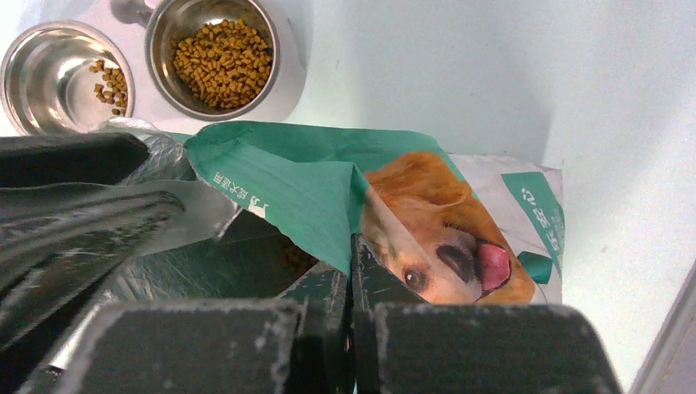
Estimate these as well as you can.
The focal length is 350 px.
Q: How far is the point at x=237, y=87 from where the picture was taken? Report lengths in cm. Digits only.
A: 36.1
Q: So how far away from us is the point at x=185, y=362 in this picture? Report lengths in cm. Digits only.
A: 3.1
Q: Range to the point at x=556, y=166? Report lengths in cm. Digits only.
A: 40.4
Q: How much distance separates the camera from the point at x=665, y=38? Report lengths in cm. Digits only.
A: 38.7
